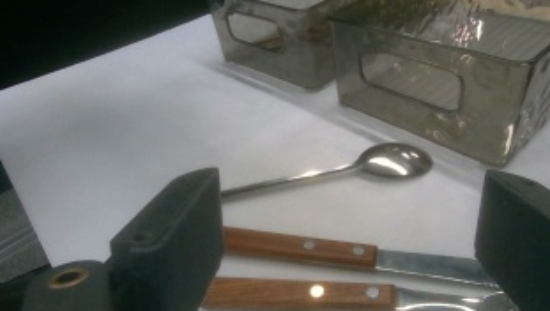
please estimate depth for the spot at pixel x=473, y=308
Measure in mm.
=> 172 millimeters
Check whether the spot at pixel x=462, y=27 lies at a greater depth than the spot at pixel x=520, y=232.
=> yes
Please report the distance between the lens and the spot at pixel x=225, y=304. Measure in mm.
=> 194 millimeters
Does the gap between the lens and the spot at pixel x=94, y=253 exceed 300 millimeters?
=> no
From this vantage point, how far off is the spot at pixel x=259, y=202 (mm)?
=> 261 millimeters
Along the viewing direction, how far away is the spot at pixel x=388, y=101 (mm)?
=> 286 millimeters
